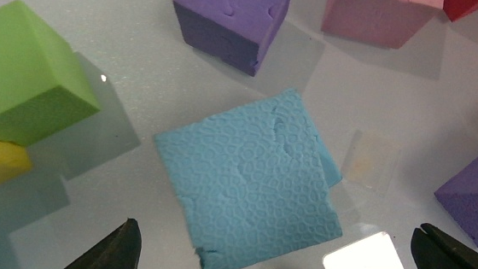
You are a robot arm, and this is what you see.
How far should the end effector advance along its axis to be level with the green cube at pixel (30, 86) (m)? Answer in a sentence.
Ignoring sideways offset, the green cube at pixel (30, 86) is ahead of the fingertips along the gripper's axis by 0.107 m.
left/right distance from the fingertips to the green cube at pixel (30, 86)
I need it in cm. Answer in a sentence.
The horizontal offset in the image from the tool tip to the green cube at pixel (30, 86) is 12.7 cm to the left.
